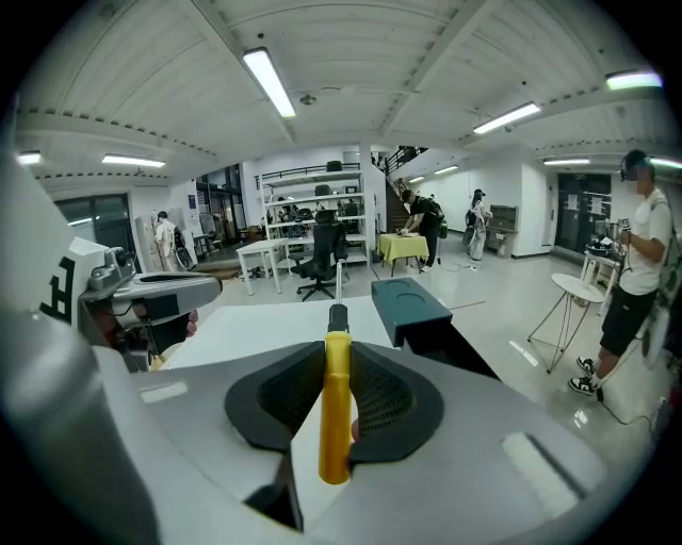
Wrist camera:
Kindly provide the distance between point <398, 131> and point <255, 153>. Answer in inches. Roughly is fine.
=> Approximately 124 inches.
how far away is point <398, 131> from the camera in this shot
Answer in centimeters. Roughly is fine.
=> Approximately 273 centimeters.
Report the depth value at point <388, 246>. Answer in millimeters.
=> Approximately 2510 millimeters.
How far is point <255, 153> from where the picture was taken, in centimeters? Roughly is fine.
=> Approximately 290 centimeters.
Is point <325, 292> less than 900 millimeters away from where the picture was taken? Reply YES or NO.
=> NO.
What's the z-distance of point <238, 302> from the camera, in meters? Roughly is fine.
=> Approximately 2.18 meters.
